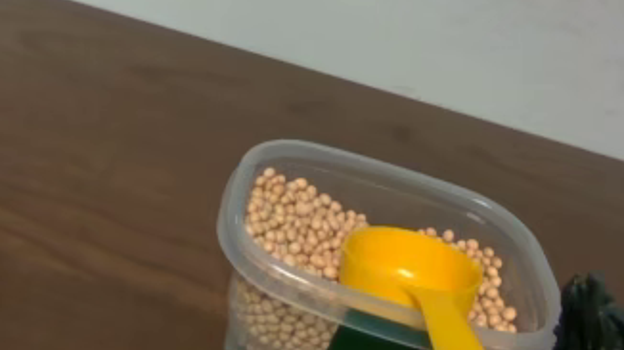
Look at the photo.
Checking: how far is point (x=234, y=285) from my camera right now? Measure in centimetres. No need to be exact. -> 29 centimetres
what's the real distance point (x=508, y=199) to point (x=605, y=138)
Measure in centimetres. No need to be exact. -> 22 centimetres
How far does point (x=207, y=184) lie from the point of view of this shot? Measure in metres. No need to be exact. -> 0.41 metres
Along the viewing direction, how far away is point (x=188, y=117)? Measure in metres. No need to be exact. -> 0.48 metres
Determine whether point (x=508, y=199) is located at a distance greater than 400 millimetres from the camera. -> Yes
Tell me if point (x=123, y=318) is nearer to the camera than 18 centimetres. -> No
